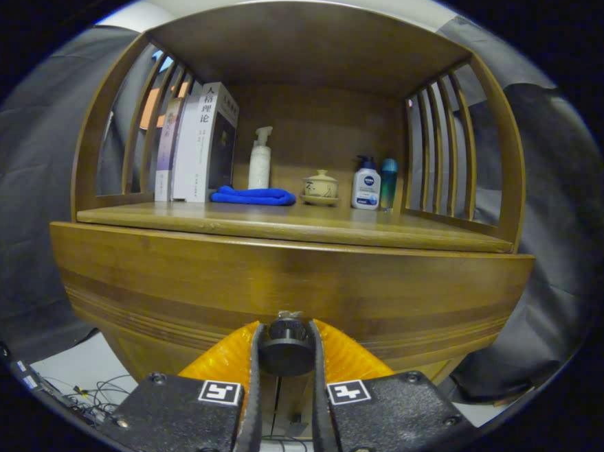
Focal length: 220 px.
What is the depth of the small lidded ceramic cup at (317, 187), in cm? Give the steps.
True span ≈ 7.8 cm
Endpoints: (304, 186), (338, 189)
Span in pixels = √((338 − 304)² + (189 − 186)²) = 34 px
Distance from the camera = focal length × true span ÷ span in pixels = 220 × 7.8 ÷ 34 = 50.5 cm
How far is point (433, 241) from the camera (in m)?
0.14
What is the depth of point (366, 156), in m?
0.52
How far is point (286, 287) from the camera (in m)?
0.14
